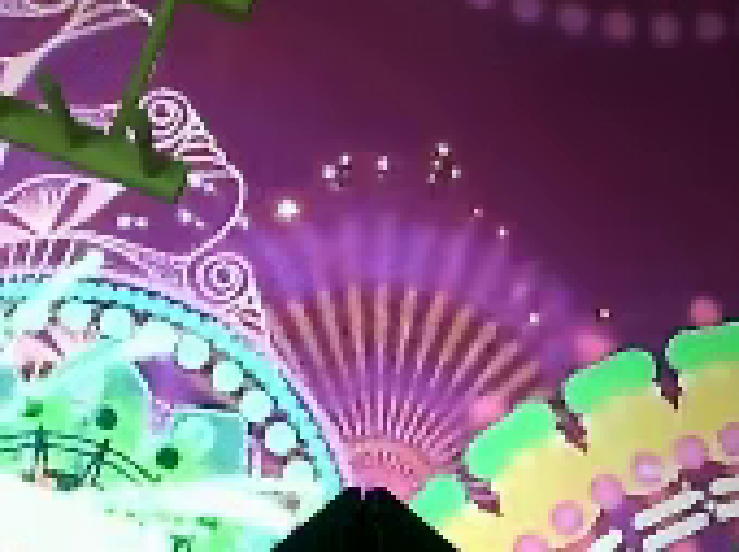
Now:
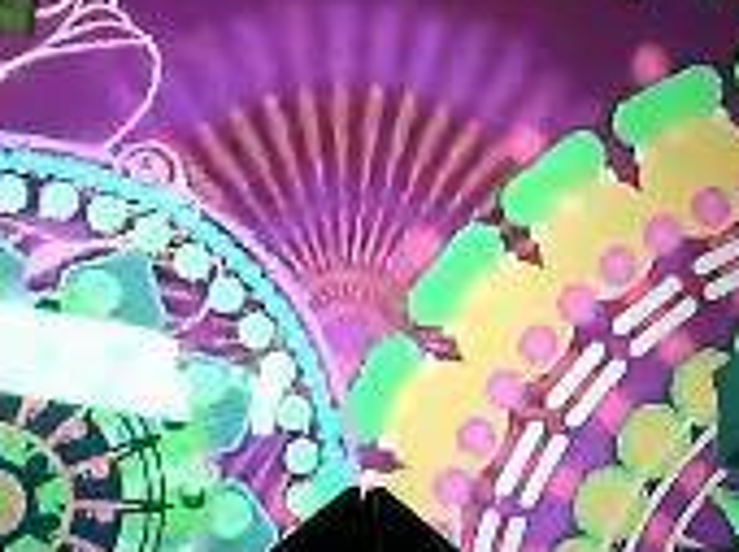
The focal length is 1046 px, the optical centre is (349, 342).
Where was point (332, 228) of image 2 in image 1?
[383, 405]
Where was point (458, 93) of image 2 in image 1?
[505, 317]
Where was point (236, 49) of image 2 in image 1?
[331, 247]
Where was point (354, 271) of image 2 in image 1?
[394, 445]
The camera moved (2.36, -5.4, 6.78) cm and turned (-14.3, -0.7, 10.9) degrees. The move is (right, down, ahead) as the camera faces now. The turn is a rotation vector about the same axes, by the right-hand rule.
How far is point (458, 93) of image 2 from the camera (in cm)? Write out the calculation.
In image 1: (505, 317)
Lens distortion: small
Corrected for the turn = (505, 317) rotated by (14.3, 0.7, -10.9) degrees = (491, 18)
Disparity in y = 18 - 93 = -75 px
Pixels from centre = 18 - 342 = -324 px
Depth = (focal length · move down - pixels from centre · move ahead) / disparity = (1046 · (-5.4) - (-324) · 6.78) / (-75) = (-5648.4 - (-2196.72)) / (-75) = -3451.68 / (-75) = 46.0 cm
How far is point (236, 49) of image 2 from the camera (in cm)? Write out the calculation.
In image 1: (331, 247)
Lens distortion: small
Corrected for the turn = (331, 247) rotated by (14.3, 0.7, -10.9) degrees = (299, -22)
Disparity in y = -22 - 49 = -71 px
Pixels from centre = -22 - 342 = -364 px
Depth = (focal length · move down - pixels from centre · move ahead) / disparity = (1046 · (-5.4) - (-364) · 6.78) / (-71) = (-5648.4 - (-2467.92)) / (-71) = -3180.48 / (-71) = 44.8 cm
